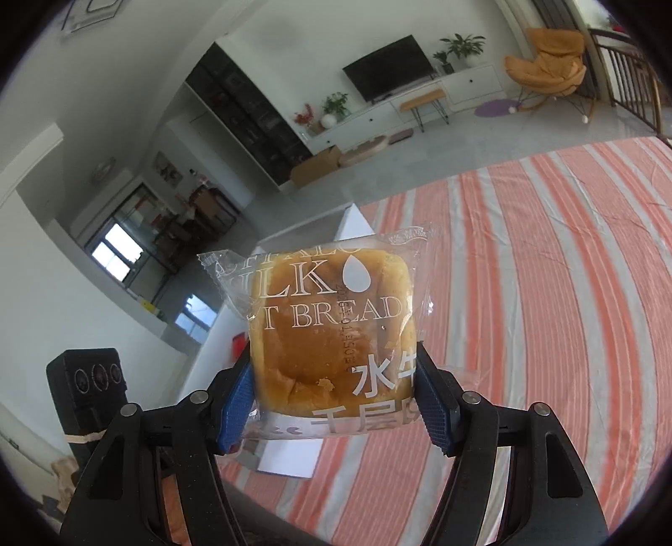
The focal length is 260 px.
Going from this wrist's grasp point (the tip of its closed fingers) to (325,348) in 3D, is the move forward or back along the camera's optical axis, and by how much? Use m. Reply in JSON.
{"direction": "back", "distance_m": 0.037}

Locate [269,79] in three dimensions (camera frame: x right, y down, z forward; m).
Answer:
(-0.758, -2.379, 2.364)

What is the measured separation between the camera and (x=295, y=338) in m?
0.093

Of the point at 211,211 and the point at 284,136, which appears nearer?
the point at 284,136

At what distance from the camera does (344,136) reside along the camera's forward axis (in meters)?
2.700

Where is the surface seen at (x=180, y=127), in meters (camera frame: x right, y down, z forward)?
(-2.589, -2.564, 3.292)

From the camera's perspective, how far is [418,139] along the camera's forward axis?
2.112m

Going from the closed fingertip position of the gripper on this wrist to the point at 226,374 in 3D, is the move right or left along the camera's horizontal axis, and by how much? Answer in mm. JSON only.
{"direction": "left", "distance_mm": 41}

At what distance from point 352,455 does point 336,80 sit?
3169mm

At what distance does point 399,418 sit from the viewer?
9.3cm

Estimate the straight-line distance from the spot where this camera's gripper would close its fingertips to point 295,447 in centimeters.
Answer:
23.8

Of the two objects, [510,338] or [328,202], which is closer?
[510,338]

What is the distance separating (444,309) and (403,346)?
0.289 metres

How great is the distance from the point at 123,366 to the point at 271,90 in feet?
10.741

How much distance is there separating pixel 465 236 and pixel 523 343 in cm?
22.2

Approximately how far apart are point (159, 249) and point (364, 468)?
5.393 meters

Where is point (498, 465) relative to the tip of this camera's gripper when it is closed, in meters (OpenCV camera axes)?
(0.170, 0.158, 0.043)

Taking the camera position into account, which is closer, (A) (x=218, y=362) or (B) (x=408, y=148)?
(A) (x=218, y=362)

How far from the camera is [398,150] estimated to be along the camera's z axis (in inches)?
86.38

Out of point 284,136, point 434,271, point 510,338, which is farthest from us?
point 284,136

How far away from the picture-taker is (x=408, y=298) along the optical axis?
0.311 feet

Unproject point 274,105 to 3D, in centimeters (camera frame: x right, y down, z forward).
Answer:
(-72.4, -212.4, 262.9)

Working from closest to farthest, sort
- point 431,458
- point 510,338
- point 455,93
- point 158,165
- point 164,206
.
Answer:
point 431,458 → point 510,338 → point 455,93 → point 158,165 → point 164,206

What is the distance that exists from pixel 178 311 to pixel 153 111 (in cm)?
321.9

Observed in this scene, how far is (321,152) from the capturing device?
109.97 inches

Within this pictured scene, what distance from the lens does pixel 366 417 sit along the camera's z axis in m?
0.092

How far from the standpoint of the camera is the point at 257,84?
7.960ft
